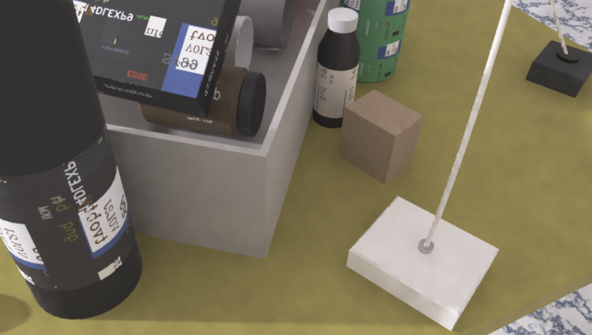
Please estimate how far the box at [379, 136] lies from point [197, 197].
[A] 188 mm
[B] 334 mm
[A] 188 mm
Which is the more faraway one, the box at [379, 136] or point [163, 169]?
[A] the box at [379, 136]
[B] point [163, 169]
[A] the box at [379, 136]
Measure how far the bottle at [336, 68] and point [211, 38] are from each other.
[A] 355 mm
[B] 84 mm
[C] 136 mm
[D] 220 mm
[C] 136 mm
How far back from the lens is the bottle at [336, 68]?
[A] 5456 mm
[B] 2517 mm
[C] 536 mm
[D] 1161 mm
[C] 536 mm
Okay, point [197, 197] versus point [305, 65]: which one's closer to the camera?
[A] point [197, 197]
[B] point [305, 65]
[A] point [197, 197]
